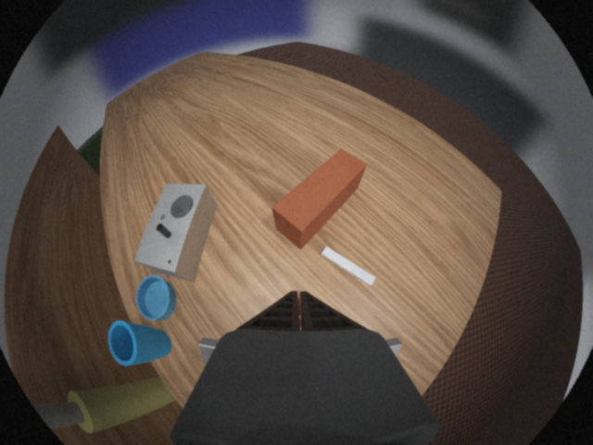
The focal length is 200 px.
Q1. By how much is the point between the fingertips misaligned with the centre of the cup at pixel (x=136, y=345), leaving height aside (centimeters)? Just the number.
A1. 19

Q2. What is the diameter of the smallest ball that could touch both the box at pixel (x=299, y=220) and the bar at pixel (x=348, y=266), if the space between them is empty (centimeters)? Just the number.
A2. 2

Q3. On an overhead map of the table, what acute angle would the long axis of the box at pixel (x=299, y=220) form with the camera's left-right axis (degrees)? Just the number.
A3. 48

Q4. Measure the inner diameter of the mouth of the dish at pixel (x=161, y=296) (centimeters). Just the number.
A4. 5

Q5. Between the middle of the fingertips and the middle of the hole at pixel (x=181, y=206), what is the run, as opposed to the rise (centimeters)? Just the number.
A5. 18

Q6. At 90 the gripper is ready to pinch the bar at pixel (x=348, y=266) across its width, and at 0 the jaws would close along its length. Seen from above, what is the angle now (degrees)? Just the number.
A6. 35

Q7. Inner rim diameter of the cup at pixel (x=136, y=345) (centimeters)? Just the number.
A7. 4

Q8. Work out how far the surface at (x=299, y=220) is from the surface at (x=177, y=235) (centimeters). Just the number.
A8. 15

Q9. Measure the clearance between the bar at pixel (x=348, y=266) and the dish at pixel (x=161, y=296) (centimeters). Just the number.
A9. 20

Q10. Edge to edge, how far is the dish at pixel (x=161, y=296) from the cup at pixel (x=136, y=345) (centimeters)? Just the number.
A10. 1

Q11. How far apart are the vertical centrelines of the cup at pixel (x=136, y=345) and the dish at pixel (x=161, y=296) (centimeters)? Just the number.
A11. 6

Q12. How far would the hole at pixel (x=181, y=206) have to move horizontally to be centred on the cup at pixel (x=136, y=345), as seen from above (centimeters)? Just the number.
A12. 18

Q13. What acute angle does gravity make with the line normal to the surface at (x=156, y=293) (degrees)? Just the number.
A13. 0

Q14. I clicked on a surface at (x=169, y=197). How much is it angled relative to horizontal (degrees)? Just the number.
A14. 1

